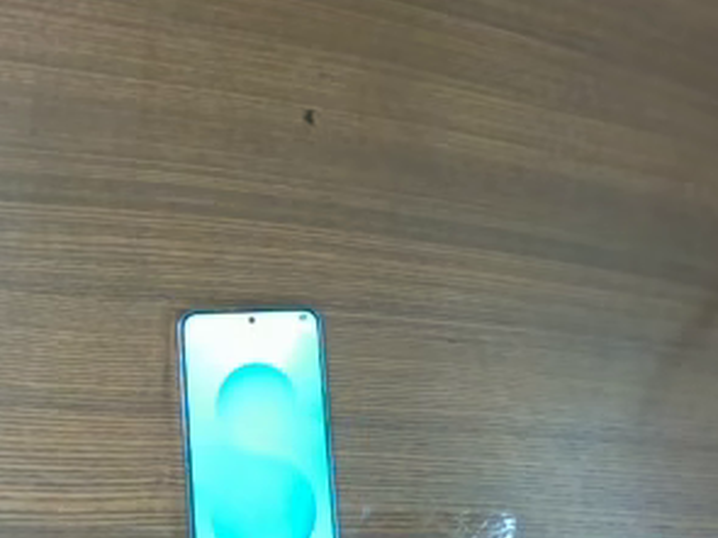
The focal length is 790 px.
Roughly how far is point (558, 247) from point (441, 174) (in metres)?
0.083

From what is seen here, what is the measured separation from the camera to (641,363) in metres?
0.474

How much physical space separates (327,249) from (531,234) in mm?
126

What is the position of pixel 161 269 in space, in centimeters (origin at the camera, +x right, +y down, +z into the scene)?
(-9.4, 0.0, 36.9)

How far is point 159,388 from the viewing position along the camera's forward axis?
0.358 metres

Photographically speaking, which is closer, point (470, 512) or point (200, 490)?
point (200, 490)

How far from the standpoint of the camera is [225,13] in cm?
40.8

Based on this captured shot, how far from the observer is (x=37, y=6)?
14.55 inches

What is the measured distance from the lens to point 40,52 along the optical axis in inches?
14.41

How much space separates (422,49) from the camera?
453 millimetres

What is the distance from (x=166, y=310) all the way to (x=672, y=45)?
0.374m

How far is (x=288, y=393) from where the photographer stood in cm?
37.4

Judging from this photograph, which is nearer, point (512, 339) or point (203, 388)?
point (203, 388)

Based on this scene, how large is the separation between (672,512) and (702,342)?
105mm

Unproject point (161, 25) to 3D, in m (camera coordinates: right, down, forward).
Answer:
(-0.099, -0.121, 0.393)

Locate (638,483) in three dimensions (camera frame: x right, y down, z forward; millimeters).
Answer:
(158, 122, 457)

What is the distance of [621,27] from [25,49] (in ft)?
1.178

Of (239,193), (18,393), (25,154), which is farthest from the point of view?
(239,193)

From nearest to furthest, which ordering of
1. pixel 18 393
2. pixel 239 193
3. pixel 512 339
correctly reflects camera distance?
pixel 18 393, pixel 239 193, pixel 512 339

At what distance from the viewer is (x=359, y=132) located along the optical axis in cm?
42.7

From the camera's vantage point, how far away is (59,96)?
366 mm

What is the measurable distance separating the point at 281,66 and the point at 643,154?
0.236 metres

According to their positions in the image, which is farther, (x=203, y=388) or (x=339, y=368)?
(x=339, y=368)
